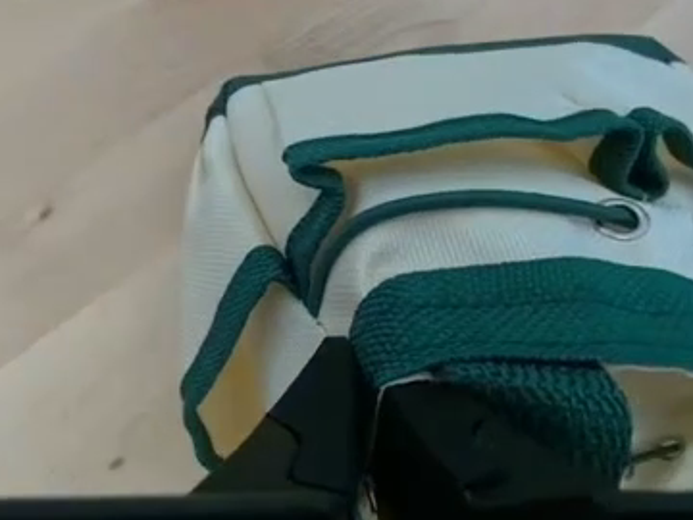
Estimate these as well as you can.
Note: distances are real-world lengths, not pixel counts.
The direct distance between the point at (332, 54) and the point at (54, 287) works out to 15.3 centimetres.
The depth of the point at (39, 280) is 23.1 centimetres.
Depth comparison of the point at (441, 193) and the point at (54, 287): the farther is the point at (54, 287).
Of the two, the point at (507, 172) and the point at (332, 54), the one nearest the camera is the point at (507, 172).
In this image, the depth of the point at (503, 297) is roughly 10.0 centimetres.
